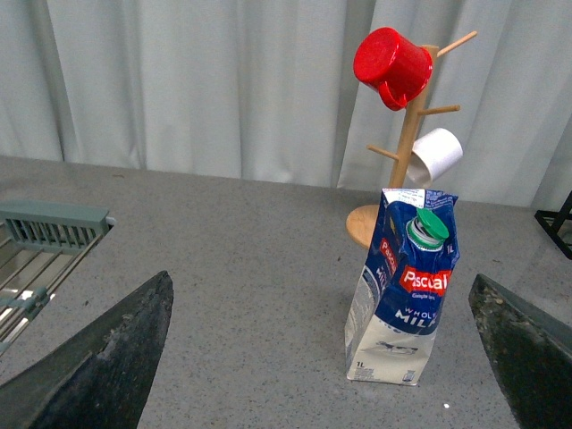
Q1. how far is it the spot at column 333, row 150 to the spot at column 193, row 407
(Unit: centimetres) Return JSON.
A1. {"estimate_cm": 49.7}

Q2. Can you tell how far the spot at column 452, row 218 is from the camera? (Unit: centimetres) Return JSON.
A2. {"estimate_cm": 28.8}

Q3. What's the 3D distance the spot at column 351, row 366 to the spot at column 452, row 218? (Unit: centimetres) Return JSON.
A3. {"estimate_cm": 18.4}

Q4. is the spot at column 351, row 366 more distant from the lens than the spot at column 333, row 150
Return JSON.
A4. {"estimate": false}

